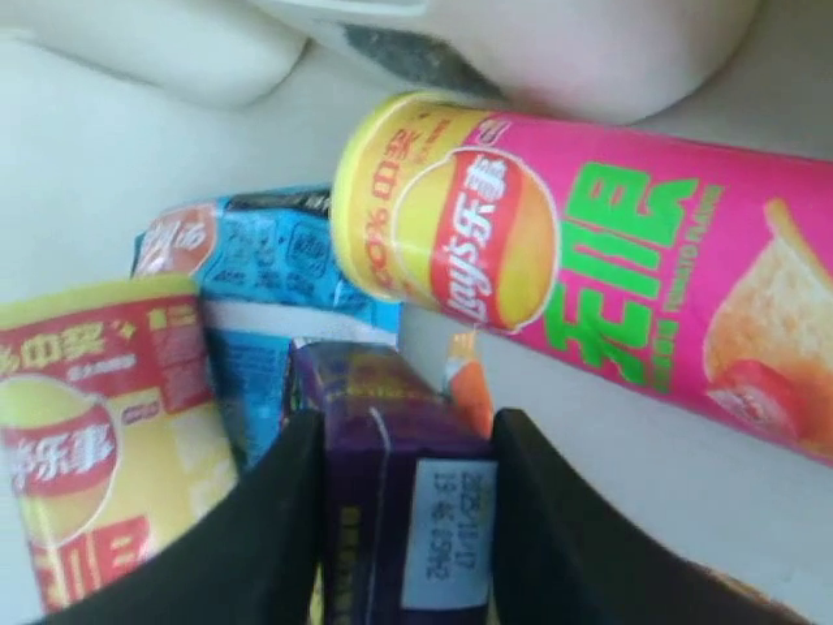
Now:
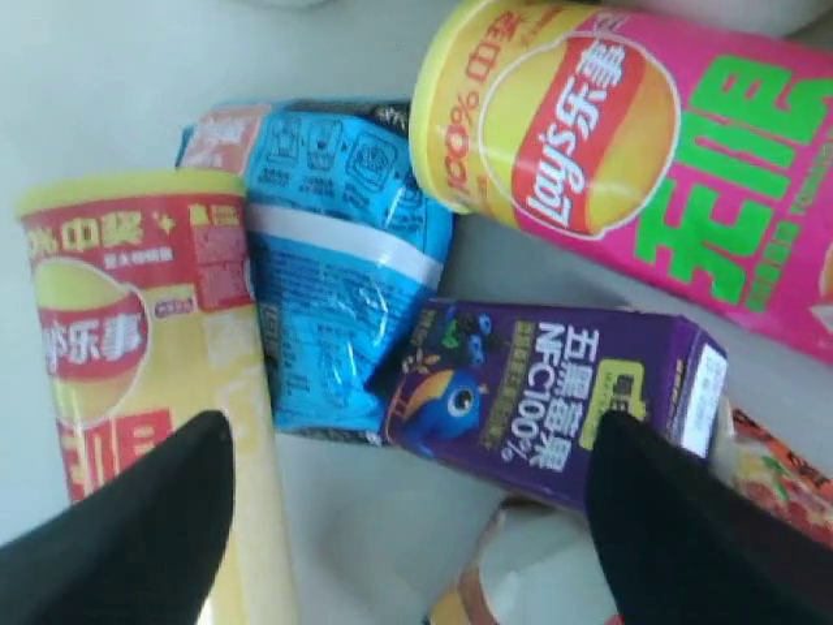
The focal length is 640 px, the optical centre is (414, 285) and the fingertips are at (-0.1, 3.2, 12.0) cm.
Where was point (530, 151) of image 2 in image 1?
[439, 261]
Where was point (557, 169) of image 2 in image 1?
[465, 276]
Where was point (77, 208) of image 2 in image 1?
[38, 326]
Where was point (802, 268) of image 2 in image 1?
[688, 359]
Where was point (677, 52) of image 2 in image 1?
[550, 162]
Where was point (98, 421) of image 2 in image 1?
[72, 536]
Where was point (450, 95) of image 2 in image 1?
[363, 211]
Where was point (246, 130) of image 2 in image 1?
[193, 231]
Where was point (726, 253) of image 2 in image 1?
[623, 345]
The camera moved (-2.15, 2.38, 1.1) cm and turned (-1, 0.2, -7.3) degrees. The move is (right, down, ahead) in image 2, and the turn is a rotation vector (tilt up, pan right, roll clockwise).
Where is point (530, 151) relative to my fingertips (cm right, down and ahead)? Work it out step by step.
Match in image 1: (439, 261)
Lens distortion: small
With the camera's turn undone = (439, 261) rotated by (1, -0.2, 7.3) degrees = (440, 253)
Parallax in y = 253 - 151 = 102 px
Pixels from centre = 253 - 285 = -32 px
Depth = (focal length * move down - pixels from centre * move ahead) / parallax = (640 * 2.38 - (-32) * 1.1) / 102 = (1523.2 - (-35.2)) / 102 = 1558.4 / 102 = 15.3 cm
Right of the camera = (x - centre x) * depth / focal length = (530 - 414) * 15.3 / 640 = 2.8 cm
Down from the camera = (y - centre y) * depth / focal length = (151 - 285) * 15.3 / 640 = -3.2 cm
Offset = (right, down, depth) - fingertips = (2.8, -3.2, 15.3) - (-0.1, 3.2, 12.0) = (2.9, -6.4, 3.3) cm
Would the fingertips close on that exact spot? no
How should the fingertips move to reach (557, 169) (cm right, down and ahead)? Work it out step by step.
Match in image 1: (465, 276)
Lens distortion: small
With the camera's turn undone = (465, 276) rotated by (1, -0.2, 7.3) degrees = (464, 271)
Parallax in y = 271 - 169 = 102 px
Pixels from centre = 271 - 285 = -14 px
Depth = (focal length * move down - pixels from centre * move ahead) / parallax = (640 * 2.38 - (-14) * 1.1) / 102 = (1523.2 - (-15.4)) / 102 = 1538.6 / 102 = 15.1 cm
Right of the camera = (x - centre x) * depth / focal length = (557 - 414) * 15.1 / 640 = 3.4 cm
Down from the camera = (y - centre y) * depth / focal length = (169 - 285) * 15.1 / 640 = -2.7 cm
Offset = (right, down, depth) - fingertips = (3.4, -2.7, 15.1) - (-0.1, 3.2, 12.0) = (3.5, -5.9, 3.1) cm
Would the fingertips close on that exact spot? no
